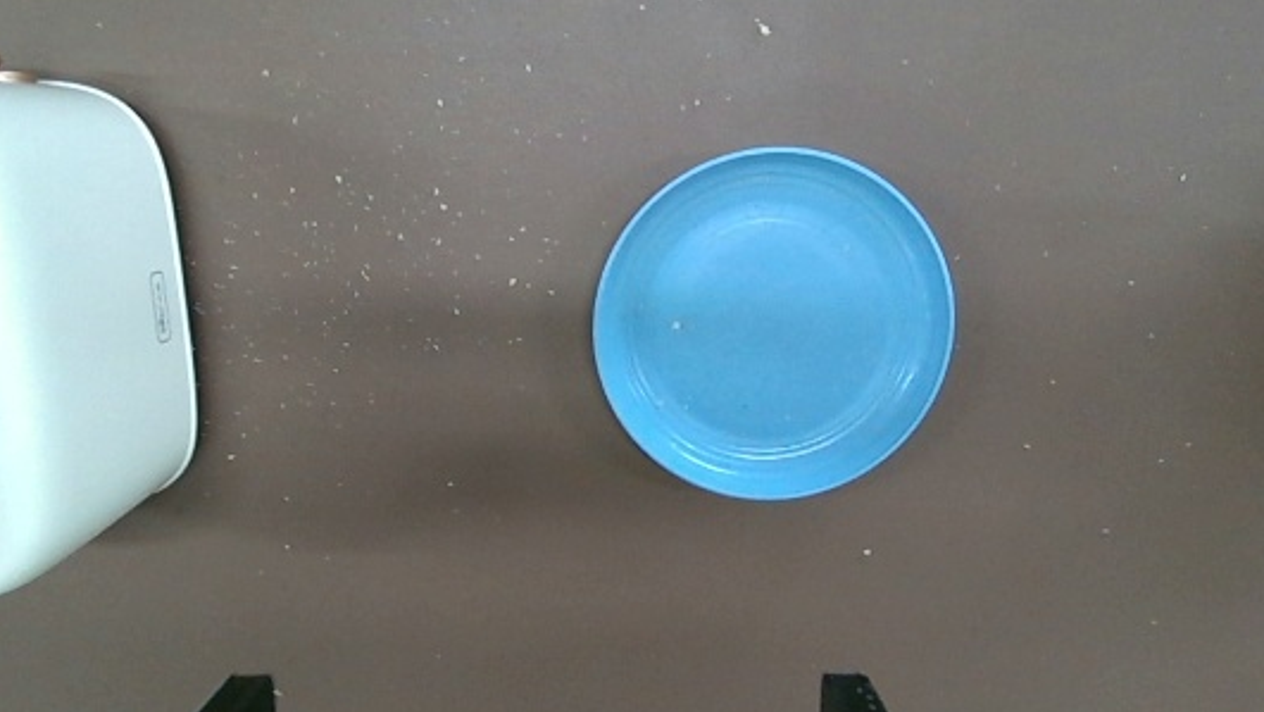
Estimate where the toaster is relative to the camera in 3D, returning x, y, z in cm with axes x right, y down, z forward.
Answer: (-23.6, -0.3, 38.2)
